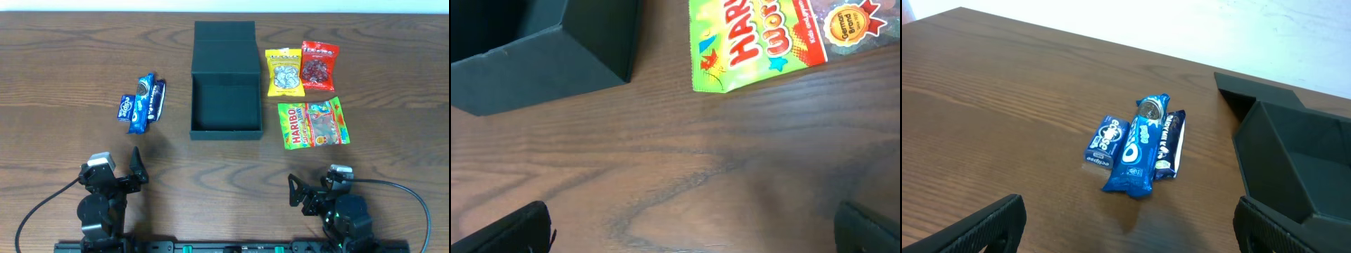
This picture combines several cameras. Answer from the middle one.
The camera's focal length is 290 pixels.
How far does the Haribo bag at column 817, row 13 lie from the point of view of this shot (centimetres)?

Somewhere near 18.4 centimetres.

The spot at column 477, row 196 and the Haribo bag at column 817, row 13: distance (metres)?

Around 0.335 metres, point to point.

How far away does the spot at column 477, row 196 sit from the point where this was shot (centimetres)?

29.1 centimetres or so.

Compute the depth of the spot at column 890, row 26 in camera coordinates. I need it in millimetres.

About 165 millimetres.

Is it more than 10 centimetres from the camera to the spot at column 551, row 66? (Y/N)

Y.

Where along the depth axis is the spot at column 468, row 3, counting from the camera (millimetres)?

Close to 332 millimetres.

